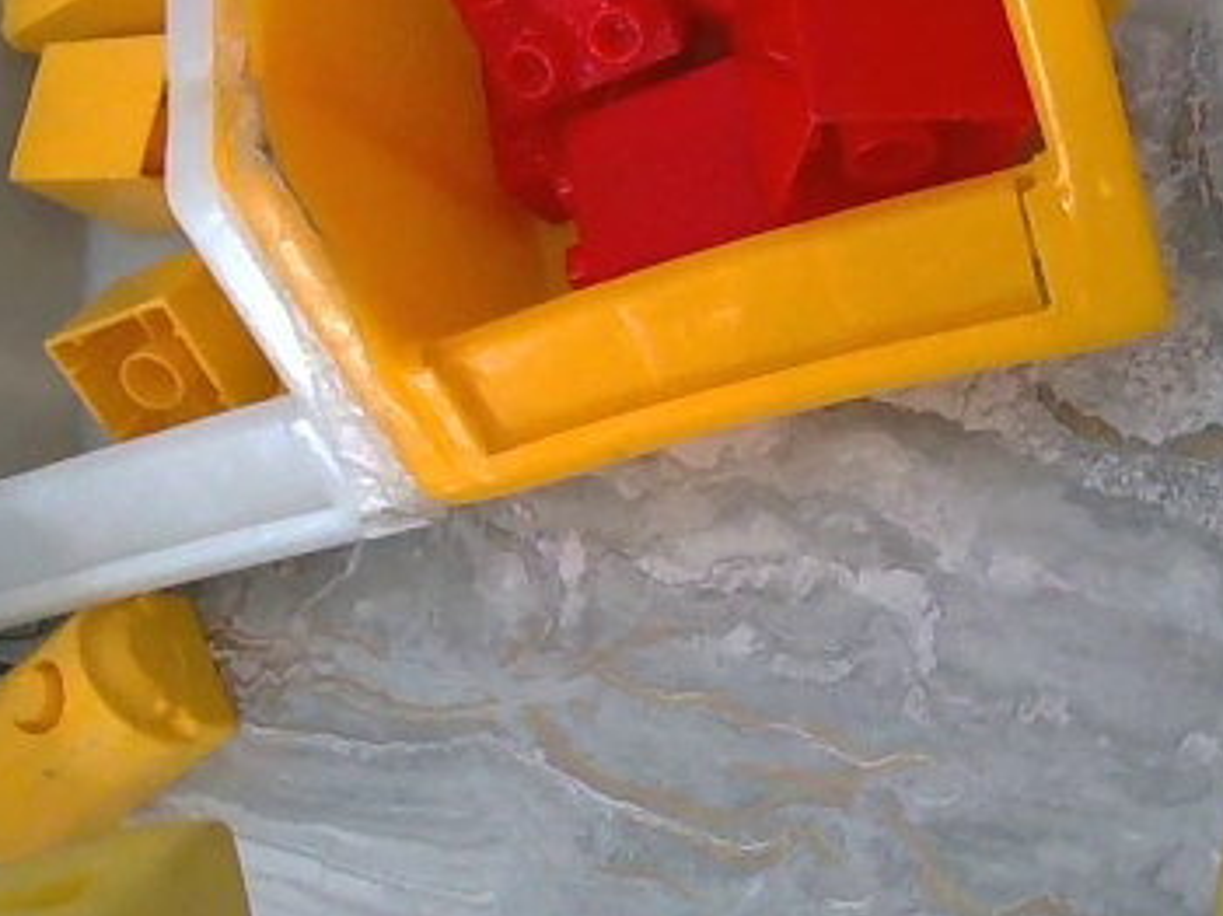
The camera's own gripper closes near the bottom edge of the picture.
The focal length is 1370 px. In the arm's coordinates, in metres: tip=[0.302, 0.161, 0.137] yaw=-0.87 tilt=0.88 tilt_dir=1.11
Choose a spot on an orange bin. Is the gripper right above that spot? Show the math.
Orange bin: pixel (749, 344)
Spot straight below the gripper: (1096, 858)
Gap right in the picture ≈ -0.034 m
Gap up in the picture ≈ 0.072 m
Picture right, in the arm's axes = (cos(yaw), sin(yaw)) = (cos(-0.87), sin(-0.87)) = (0.645, -0.764)
Picture up, in the arm's axes = (-sin(yaw), cos(yaw)) = (0.764, 0.645)
Move = gap right × picture right + gap up × picture up = -0.034 × (0.645, -0.764) + 0.072 × (0.764, 0.645) = (0.033, 0.072) m
New position = tip + move = (0.302, 0.161) + (0.033, 0.072) = (0.335, 0.233) m
Distance to move = √(0.033² + 0.072²) = 0.079 m
Lined up (within 0.02 m)? 0.079 ≥ 0.02, so no
